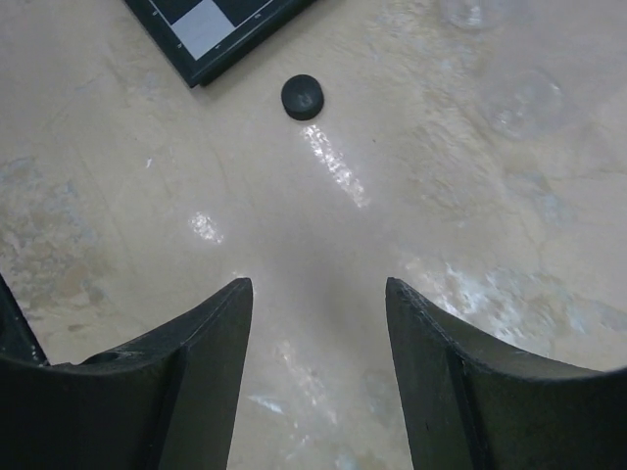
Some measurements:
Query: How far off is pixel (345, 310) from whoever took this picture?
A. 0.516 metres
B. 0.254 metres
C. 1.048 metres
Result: B.
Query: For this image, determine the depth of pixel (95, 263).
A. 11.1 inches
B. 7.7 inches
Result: A.
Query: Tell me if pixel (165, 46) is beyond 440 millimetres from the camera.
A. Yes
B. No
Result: B.
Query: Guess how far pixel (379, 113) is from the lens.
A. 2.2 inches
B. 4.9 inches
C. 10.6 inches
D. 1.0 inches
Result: C.
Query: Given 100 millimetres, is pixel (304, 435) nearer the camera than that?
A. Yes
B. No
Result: B.
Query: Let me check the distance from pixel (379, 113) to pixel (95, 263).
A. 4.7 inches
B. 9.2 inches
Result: B.
